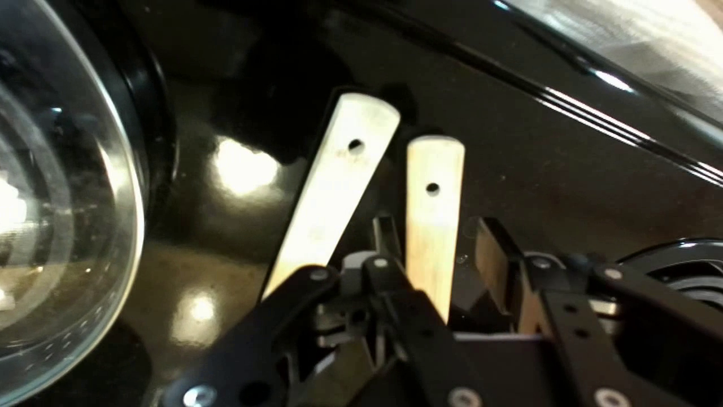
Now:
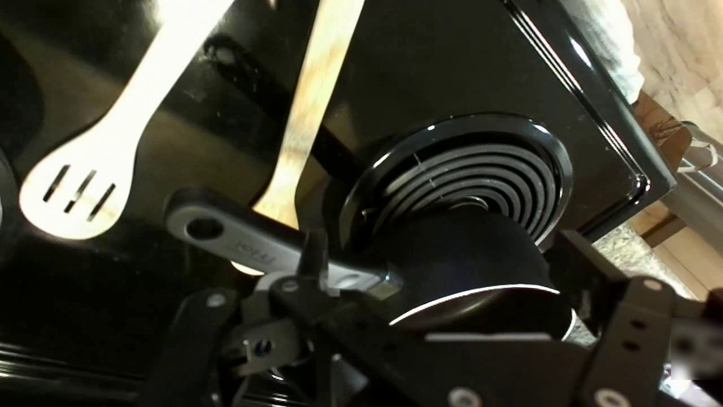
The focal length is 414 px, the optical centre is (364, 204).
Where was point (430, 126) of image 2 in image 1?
hidden
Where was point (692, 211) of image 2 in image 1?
out of view
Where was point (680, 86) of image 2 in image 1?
out of view
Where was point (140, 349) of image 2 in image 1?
out of view
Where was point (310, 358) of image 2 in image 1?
on the gripper
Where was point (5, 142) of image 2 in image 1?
out of view
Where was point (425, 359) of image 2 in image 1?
on the gripper
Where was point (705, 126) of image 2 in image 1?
out of view
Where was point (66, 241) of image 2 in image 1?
out of view
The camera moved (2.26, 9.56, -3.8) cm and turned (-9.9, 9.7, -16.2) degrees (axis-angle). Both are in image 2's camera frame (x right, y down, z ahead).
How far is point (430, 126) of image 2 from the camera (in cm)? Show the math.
In image 1: hidden, so can't triangulate
Depth by eye ≈ 32.4 cm
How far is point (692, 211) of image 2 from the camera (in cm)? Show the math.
In image 1: out of view, so can't triangulate
Depth by eye ≈ 157.8 cm
